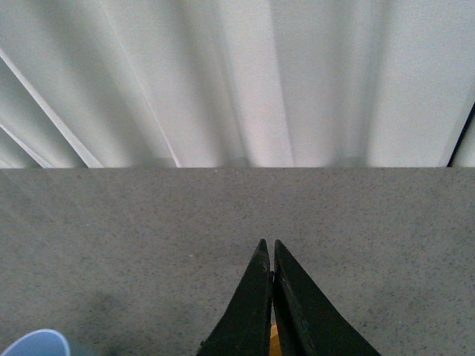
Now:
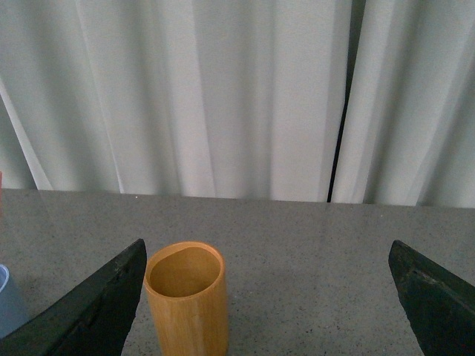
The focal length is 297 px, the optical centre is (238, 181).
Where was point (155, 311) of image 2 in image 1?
out of view
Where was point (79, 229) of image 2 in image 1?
[139, 224]
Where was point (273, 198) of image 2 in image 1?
[372, 163]
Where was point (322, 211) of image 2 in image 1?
[447, 184]
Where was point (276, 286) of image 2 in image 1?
[399, 316]
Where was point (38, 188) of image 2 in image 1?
[89, 167]
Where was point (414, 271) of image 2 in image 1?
on the gripper
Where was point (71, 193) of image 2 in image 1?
[123, 171]
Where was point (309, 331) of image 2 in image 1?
out of view
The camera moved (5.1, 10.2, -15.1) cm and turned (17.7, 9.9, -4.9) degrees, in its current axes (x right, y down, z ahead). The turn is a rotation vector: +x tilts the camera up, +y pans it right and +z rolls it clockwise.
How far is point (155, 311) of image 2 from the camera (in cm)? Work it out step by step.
In image 1: out of view, so can't triangulate
Depth: about 28.0 cm
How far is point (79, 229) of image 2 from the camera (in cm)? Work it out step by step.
In image 1: (139, 224)
Lens distortion: small
With the camera's turn undone = (139, 224) rotated by (-17.7, -9.9, 4.9) degrees = (55, 321)
Shift in y = 321 - 229 = 92 px
Pixels from centre = 321 - 181 = 140 px
Depth = (focal length * move down - pixels from centre * move ahead) / shift = (297 * 10.2 - 140 * (-15.1)) / 92 = (3029.4 - (-2114)) / 92 = 5143.4 / 92 = 55.9 cm
